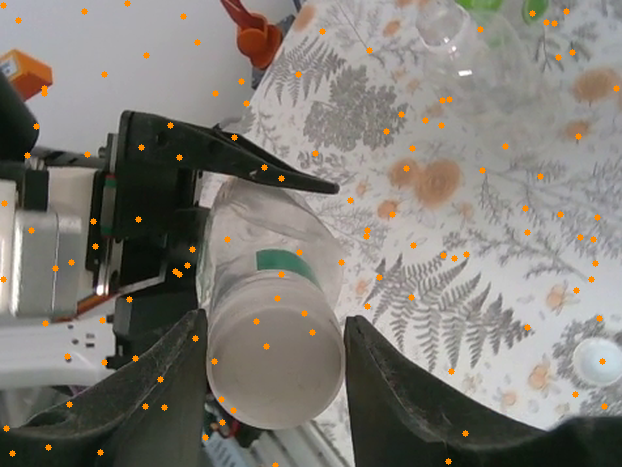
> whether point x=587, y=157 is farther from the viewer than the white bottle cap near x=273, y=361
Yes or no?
Yes.
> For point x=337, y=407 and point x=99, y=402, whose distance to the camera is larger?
Point x=337, y=407.
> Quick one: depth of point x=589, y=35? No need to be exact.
17 inches.
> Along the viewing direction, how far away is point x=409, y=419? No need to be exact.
3 inches.
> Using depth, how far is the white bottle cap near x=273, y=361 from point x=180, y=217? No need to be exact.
7 inches.
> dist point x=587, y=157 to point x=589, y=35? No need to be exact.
4 inches.
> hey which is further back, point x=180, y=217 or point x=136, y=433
Point x=180, y=217.
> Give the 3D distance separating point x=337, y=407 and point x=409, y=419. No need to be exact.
17 inches.
